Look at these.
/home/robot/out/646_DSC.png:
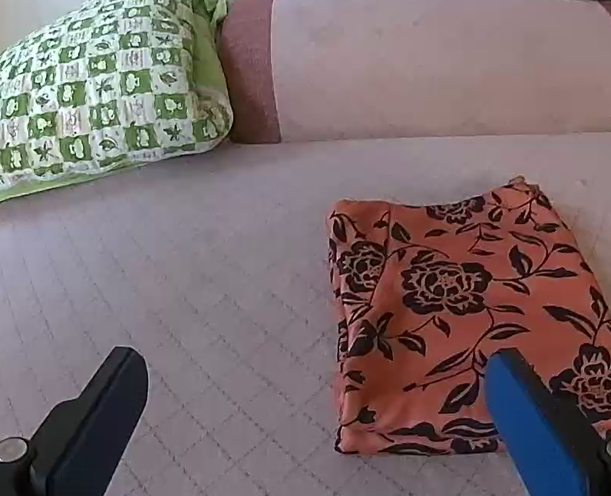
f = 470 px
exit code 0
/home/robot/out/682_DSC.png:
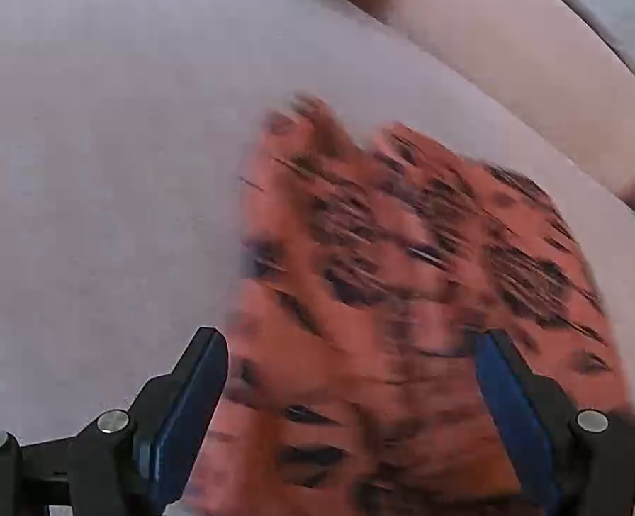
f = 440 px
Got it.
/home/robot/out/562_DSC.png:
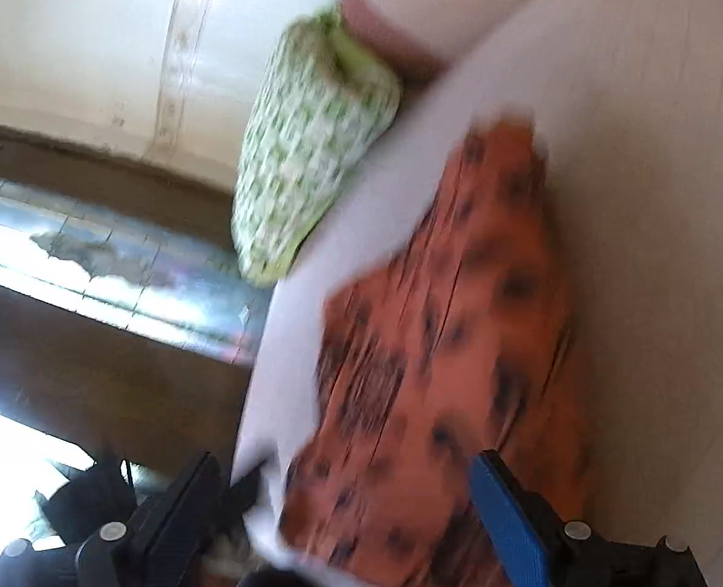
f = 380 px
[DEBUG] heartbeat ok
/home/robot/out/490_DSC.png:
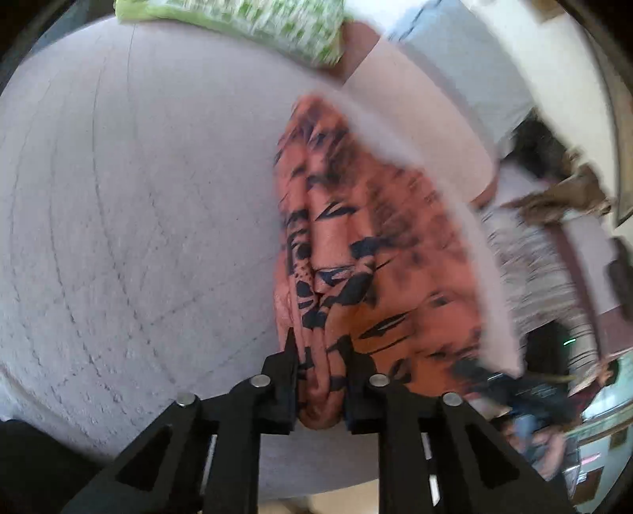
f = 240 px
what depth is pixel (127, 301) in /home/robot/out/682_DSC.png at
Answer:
17.8 cm
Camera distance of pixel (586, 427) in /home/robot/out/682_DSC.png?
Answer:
6.6 cm
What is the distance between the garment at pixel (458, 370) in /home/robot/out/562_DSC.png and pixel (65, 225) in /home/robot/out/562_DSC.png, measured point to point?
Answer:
137.7 cm
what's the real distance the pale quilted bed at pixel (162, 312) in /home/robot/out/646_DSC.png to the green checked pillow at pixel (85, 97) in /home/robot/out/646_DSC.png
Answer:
34.4 cm
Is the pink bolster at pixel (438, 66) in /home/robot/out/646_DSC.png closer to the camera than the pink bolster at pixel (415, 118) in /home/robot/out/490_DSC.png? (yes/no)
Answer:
No
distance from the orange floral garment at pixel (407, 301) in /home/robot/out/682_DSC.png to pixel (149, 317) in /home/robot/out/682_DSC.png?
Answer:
13.2 cm
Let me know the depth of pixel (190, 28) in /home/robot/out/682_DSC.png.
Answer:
30.7 cm
